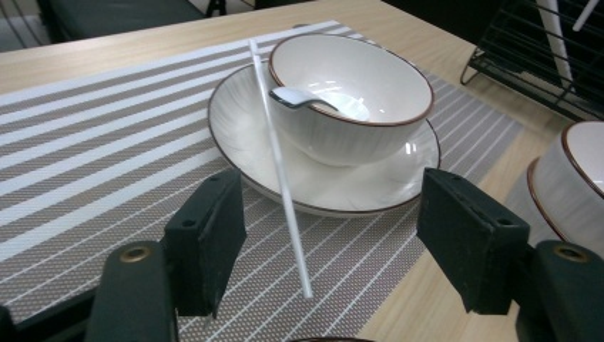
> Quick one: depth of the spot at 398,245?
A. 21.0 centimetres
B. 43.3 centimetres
A. 21.0 centimetres
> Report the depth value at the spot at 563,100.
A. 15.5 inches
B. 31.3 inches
A. 15.5 inches
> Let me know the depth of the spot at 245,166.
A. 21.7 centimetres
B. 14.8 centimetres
A. 21.7 centimetres
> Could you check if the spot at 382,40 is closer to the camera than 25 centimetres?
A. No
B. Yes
A. No
